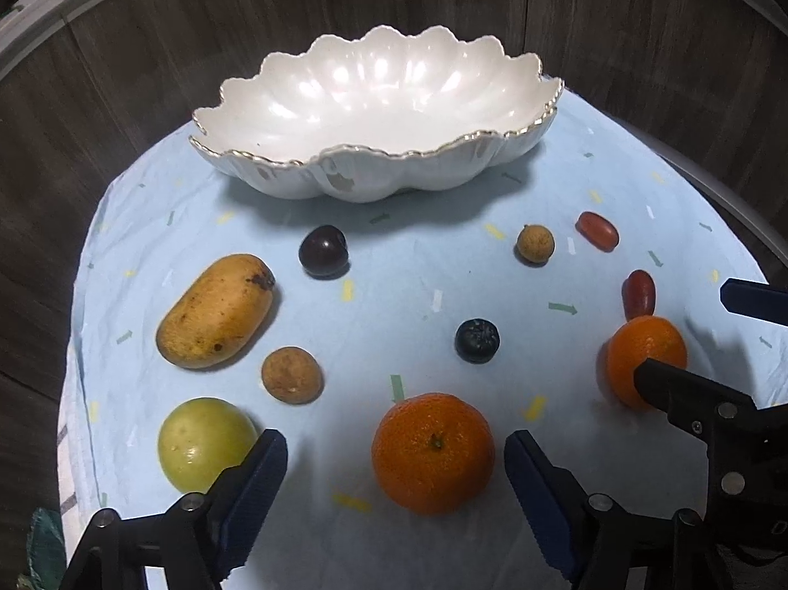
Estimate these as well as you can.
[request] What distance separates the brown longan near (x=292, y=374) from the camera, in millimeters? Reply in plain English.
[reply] Along the camera's viewing axis, the brown longan near (x=292, y=374) is 142 millimeters out.
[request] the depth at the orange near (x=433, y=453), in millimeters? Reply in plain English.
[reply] The camera is separated from the orange near (x=433, y=453) by 108 millimeters.
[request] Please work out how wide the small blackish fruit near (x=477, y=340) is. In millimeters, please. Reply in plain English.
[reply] A gripper closing on the small blackish fruit near (x=477, y=340) needs an opening of about 22 millimeters.
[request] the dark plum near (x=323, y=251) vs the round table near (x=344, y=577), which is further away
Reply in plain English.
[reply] Of the pair the dark plum near (x=323, y=251) and the round table near (x=344, y=577), the one farther out is the dark plum.
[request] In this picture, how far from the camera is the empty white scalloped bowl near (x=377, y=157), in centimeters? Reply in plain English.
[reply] The range from the camera to the empty white scalloped bowl near (x=377, y=157) is 13.6 centimeters.
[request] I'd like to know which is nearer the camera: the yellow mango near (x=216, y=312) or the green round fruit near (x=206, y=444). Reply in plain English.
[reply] Between the yellow mango near (x=216, y=312) and the green round fruit near (x=206, y=444), the one that comes first in depth is the green round fruit.
